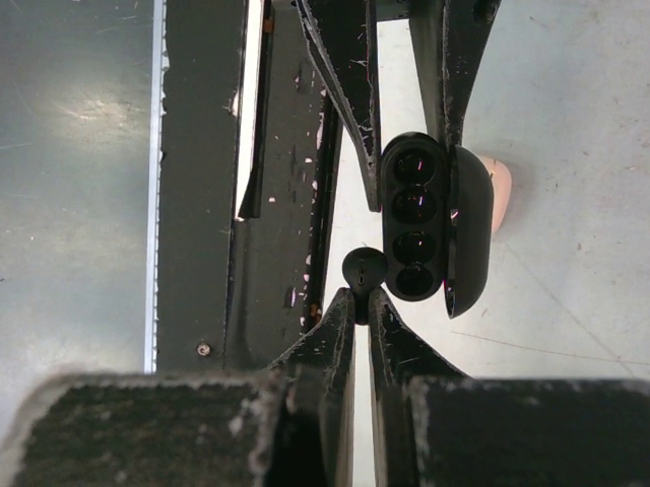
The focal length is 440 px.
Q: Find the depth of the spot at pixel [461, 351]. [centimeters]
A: Approx. 30.4 cm
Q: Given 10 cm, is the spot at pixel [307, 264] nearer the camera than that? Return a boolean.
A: False
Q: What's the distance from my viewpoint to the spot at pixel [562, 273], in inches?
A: Approx. 11.0 in
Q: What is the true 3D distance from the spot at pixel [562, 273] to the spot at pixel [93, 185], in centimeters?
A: Approx. 34.8 cm
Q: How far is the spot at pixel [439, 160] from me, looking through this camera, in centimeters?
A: Approx. 15.0 cm
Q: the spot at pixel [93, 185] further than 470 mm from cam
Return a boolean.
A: False
